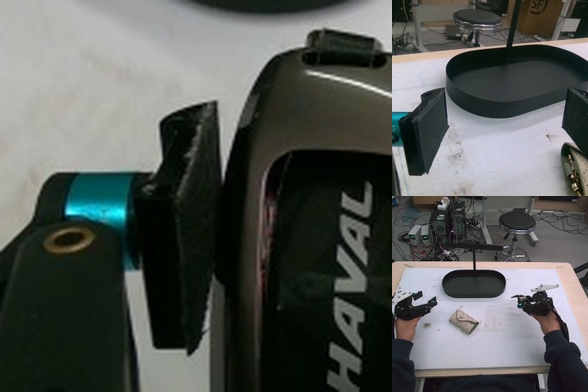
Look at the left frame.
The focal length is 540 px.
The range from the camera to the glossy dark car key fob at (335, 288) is eighty-six millimetres.
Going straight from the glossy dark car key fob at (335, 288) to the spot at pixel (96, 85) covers one hundred sixty millimetres.
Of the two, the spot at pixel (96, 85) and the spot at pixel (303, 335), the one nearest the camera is the spot at pixel (303, 335).
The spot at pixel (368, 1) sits two hundred twenty-one millimetres from the camera.
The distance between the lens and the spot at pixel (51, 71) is two hundred twenty-nine millimetres.
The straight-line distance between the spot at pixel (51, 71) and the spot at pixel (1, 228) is sixty-nine millimetres.
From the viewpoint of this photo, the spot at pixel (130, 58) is two hundred twenty-five millimetres away.
